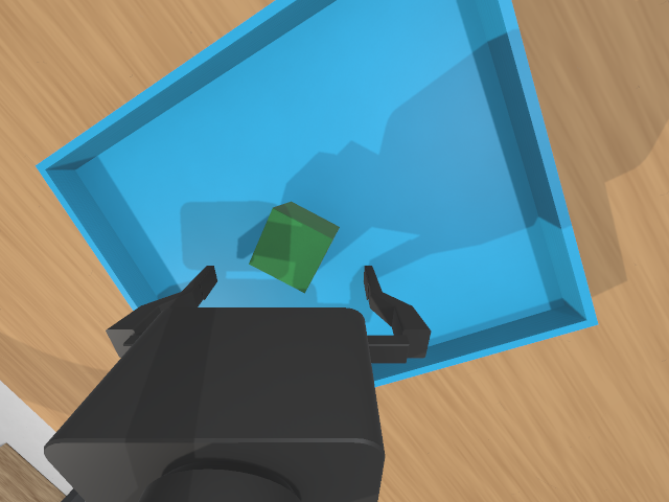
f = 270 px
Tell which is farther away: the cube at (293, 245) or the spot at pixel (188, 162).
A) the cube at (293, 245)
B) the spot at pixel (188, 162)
B) the spot at pixel (188, 162)
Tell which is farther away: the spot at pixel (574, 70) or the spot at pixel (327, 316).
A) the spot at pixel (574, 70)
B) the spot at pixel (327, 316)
A) the spot at pixel (574, 70)
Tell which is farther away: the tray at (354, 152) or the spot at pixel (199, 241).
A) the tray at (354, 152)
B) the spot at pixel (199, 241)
B) the spot at pixel (199, 241)
